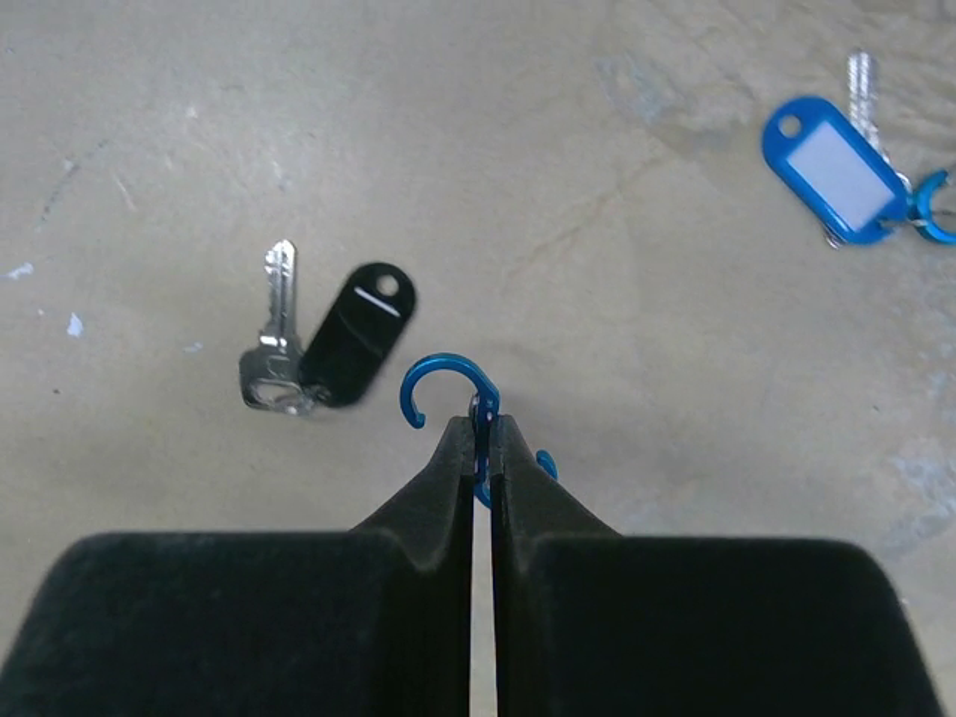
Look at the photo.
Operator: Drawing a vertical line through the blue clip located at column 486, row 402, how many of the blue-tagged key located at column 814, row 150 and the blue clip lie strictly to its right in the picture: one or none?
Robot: One
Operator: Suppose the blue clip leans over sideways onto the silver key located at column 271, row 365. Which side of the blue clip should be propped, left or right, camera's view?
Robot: Left
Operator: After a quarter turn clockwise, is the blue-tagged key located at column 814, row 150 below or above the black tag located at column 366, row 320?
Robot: Below
